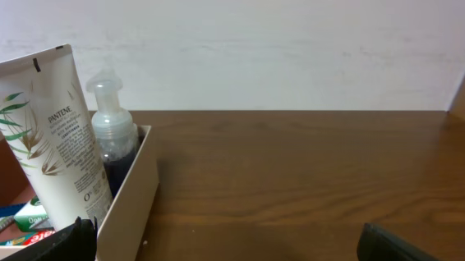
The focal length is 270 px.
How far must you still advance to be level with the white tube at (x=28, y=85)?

Estimated 88 mm.

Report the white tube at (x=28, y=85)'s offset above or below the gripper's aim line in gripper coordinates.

You'd move 38 mm up.

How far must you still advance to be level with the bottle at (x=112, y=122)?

Estimated 189 mm.

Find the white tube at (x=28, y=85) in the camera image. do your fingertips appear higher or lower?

The fingertips are lower in the camera image.

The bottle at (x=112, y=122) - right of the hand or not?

No.

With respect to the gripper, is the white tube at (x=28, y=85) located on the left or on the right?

Left!

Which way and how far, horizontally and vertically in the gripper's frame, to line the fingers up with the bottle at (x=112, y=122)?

Move the gripper 120 mm left and 22 mm down.

